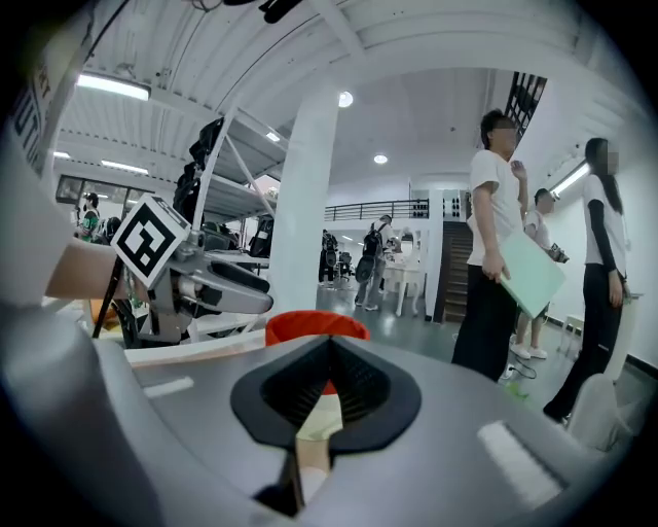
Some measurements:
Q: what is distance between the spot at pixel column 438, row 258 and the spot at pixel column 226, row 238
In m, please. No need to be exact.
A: Looks like 2.7 m.
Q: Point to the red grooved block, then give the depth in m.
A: I can't tell, because I don't see any red grooved block.
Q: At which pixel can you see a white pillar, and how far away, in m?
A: column 308, row 226, 1.0 m
